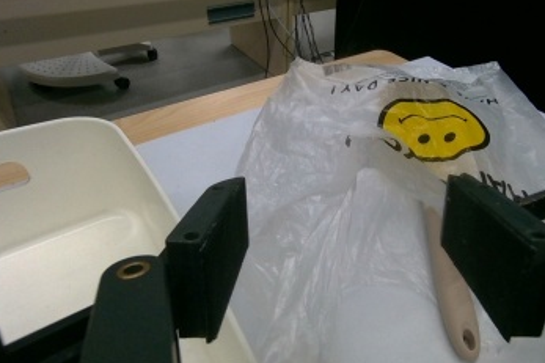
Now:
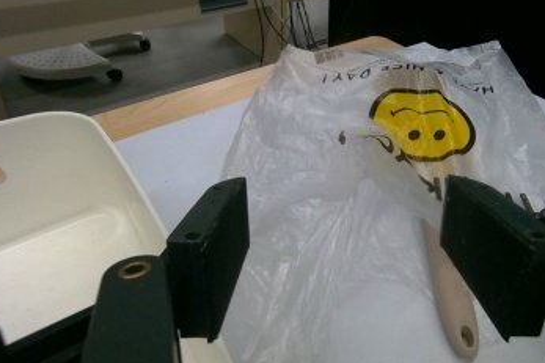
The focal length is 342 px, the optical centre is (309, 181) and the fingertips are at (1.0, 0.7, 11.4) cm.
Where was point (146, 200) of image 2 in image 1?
[167, 201]
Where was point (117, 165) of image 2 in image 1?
[137, 168]
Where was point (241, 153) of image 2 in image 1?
[252, 159]
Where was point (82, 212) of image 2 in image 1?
[98, 214]
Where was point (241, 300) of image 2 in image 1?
[251, 296]
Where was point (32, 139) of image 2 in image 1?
[56, 142]
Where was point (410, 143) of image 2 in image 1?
[420, 146]
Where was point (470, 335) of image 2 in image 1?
[471, 338]
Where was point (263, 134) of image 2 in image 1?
[273, 141]
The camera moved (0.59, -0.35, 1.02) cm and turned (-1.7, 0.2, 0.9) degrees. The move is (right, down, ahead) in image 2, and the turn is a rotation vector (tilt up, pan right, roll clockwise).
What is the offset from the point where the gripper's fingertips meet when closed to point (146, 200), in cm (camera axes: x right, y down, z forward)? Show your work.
In image 1: (167, 201)
Lens distortion: small
Corrected for the turn = (167, 201) rotated by (1.7, -0.2, -0.9) degrees = (166, 193)
Disparity in x = 166 - 146 = 20 px
Pixels from centre = 166 - 309 = -143 px
Depth = (focal length * move right - pixels from centre * move ahead) / disparity = (342 * 0.59 - (-143) * 1.02) / 20 = (201.78 - (-145.86)) / 20 = 347.64 / 20 = 17.4 cm
Right of the camera = (x - centre x) * depth / focal length = (146 - 309) * 17.4 / 342 = -8.3 cm
Down from the camera = (y - centre y) * depth / focal length = (200 - 181) * 17.4 / 342 = 1.0 cm
Offset = (right, down, depth) - fingertips = (-8.3, 1.0, 17.4) - (1.0, 0.7, 11.4) = (-9.3, 0.3, 6.0) cm
Between the fingers? no
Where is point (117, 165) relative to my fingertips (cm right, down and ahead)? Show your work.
In image 1: (137, 168)
Lens distortion: small
Corrected for the turn = (137, 168) rotated by (1.7, -0.2, -0.9) degrees = (135, 161)
Disparity in x = 135 - 117 = 18 px
Pixels from centre = 135 - 309 = -174 px
Depth = (focal length * move right - pixels from centre * move ahead) / disparity = (342 * 0.59 - (-174) * 1.02) / 18 = (201.78 - (-177.48)) / 18 = 379.26 / 18 = 21.1 cm
Right of the camera ~ -12.0 cm
Down from the camera ~ -0.9 cm
Offset = (right, down, depth) - fingertips = (-12.0, -0.9, 21.1) - (1.0, 0.7, 11.4) = (-13.0, -1.6, 9.7) cm
Between the fingers? no
